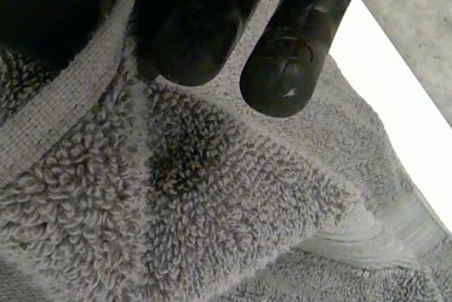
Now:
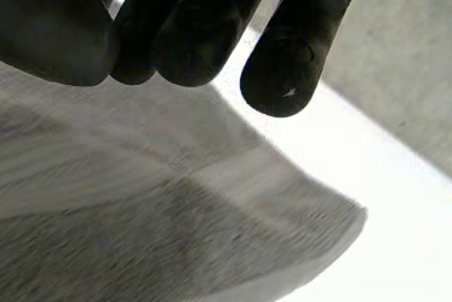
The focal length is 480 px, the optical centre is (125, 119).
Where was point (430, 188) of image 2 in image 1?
out of view
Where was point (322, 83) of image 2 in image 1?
[439, 112]
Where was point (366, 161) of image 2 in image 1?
out of view
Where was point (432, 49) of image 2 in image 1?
out of view
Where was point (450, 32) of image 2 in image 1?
out of view
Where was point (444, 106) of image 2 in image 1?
out of view
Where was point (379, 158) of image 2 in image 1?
out of view
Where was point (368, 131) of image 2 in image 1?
out of view
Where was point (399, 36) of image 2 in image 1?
out of view
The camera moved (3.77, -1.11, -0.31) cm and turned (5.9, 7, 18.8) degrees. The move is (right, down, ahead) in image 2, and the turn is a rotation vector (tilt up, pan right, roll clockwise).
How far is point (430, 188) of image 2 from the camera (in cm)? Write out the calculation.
Same point in image 1: out of view, so can't triangulate
Estimated depth ≈ 53.1 cm
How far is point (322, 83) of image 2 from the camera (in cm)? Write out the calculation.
Same point in image 1: (439, 112)
Lens distortion: small
Corrected for the turn = (439, 112) rotated by (-5.9, -7, -18.8) degrees = (351, 75)
Disparity in x = 351 - 322 = 29 px
Pixels from centre = 351 - 125 = 226 px
Depth = (focal length × move right - pixels from centre × move ahead) / disparity = (480 × 3.77 - 226 × (-0.31)) / 29 = (1809.6 - (-70.06)) / 29 = 1879.66 / 29 = 64.8 cm
